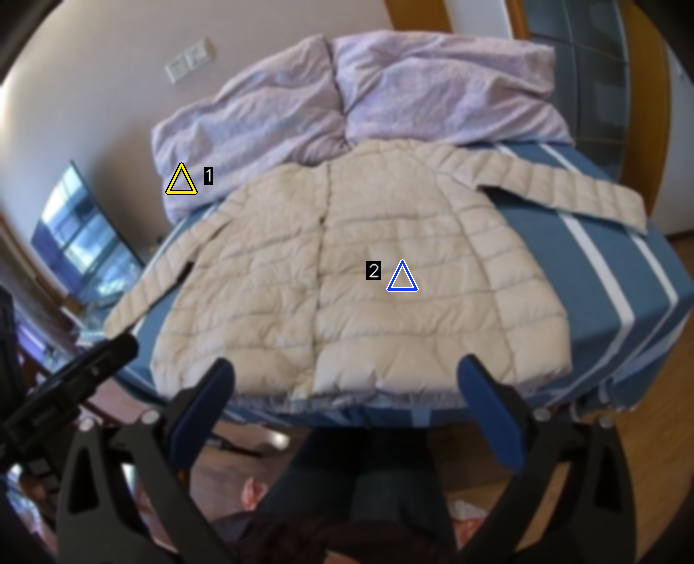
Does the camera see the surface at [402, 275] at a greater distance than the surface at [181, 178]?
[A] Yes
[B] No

[B]

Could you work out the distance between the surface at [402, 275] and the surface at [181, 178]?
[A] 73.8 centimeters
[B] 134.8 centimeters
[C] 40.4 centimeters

[A]

